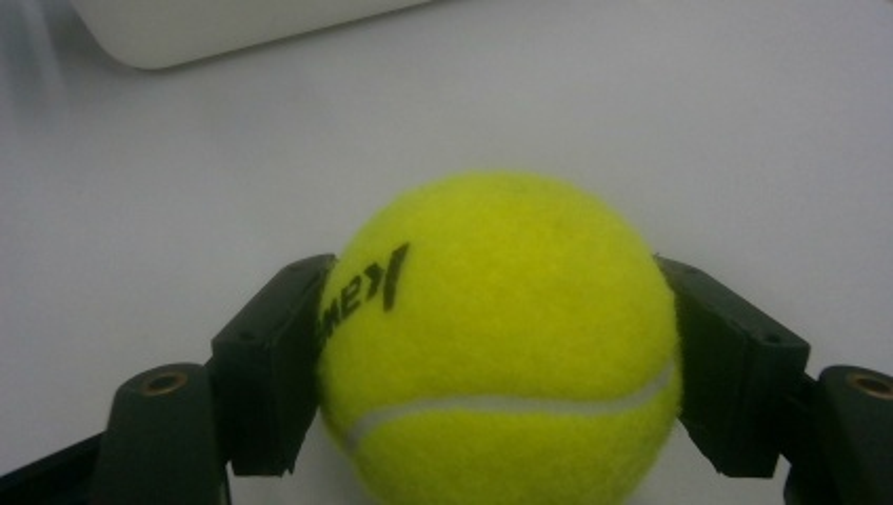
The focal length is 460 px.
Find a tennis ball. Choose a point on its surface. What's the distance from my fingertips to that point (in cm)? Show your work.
Where the fingertips would meet: at (481, 279), depth ≈ 11.2 cm
Tennis ball: at (500, 384), depth ≈ 6.2 cm
Ahead = object depth - fingertip depth = 6.2 - 11.2 = -5.0 cm
Right of the fingertips ≈ -0.1 cm
Down from the fingertips ≈ 1.1 cm
Total distance = sqrt(ahead^2 + right^2 + down^2) = sqrt((-5.0)^2 + (-0.1)^2 + 1.1^2) = 5.1 cm
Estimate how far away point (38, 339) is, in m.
0.125
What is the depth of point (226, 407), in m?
0.066
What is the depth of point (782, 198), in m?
0.170
